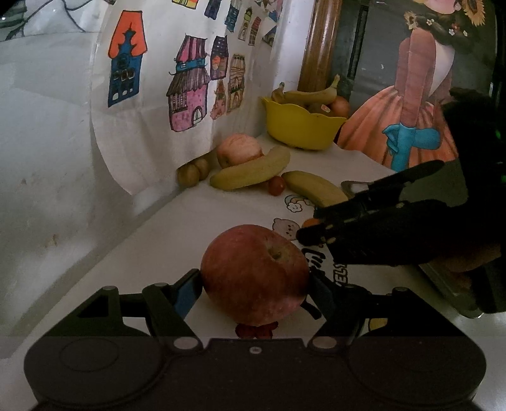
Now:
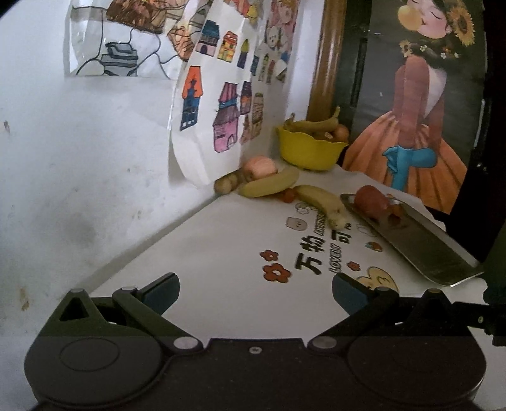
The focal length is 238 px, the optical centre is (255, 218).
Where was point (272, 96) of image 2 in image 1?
[257, 61]
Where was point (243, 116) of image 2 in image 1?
[216, 82]
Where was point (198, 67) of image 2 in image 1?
[138, 12]
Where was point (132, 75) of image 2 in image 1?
[16, 36]
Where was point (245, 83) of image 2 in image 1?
[218, 38]
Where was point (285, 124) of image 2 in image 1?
[272, 95]
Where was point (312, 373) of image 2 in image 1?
on the gripper
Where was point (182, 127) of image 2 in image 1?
[111, 101]
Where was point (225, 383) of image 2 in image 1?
on the gripper
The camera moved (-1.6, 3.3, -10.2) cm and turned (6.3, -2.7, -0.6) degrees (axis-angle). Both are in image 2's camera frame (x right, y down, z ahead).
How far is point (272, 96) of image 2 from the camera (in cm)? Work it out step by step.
In image 1: (257, 61)
Lens distortion: too large to triangulate
Estimated depth ≈ 54.7 cm
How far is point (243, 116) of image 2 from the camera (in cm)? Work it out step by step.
In image 1: (216, 82)
Lens distortion: too large to triangulate
Estimated depth ≈ 39.5 cm
